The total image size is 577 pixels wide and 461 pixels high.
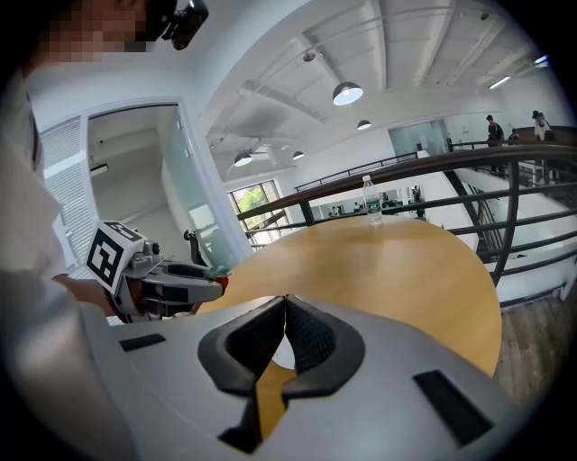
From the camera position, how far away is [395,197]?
15.261 feet

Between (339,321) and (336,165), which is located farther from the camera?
(336,165)

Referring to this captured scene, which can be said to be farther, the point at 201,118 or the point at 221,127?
the point at 221,127

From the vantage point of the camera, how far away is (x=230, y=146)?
3969 millimetres

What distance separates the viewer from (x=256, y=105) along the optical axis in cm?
282.9

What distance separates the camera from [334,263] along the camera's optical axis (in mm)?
452

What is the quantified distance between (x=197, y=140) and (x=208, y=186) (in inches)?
19.11

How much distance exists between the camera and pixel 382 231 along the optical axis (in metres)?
0.50

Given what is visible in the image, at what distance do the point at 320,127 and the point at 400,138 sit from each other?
336.7cm

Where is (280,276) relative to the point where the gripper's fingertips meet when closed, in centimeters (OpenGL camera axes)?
(-2.0, -13.8, -39.2)

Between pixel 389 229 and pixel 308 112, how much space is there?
5.41 meters

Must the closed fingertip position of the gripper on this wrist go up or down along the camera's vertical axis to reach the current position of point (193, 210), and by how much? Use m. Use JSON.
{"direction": "up", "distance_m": 0.258}

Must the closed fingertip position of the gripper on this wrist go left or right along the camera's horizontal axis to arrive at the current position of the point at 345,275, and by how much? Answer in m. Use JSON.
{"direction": "right", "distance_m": 0.180}

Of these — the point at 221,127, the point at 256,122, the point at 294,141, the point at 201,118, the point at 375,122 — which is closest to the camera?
the point at 201,118

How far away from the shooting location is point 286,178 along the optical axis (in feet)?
21.75

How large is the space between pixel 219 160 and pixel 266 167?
204.5 centimetres

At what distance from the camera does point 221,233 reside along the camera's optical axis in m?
1.28

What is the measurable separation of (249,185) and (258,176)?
0.52 m

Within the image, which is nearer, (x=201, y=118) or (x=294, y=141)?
(x=201, y=118)

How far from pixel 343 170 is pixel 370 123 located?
2265mm

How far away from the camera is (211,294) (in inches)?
6.07

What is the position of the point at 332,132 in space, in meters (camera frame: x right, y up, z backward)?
(1.896, 4.047, -4.990)

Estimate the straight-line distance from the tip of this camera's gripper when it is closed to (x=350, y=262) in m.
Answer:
0.38

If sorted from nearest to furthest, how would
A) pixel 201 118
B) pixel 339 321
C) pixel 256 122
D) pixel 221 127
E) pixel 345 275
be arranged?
pixel 339 321 → pixel 345 275 → pixel 201 118 → pixel 221 127 → pixel 256 122

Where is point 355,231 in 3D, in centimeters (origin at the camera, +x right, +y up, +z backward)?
(31.8, -2.3, -59.9)

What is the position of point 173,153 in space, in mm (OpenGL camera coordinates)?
(-1389, 894, -1236)

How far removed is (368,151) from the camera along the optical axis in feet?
15.43
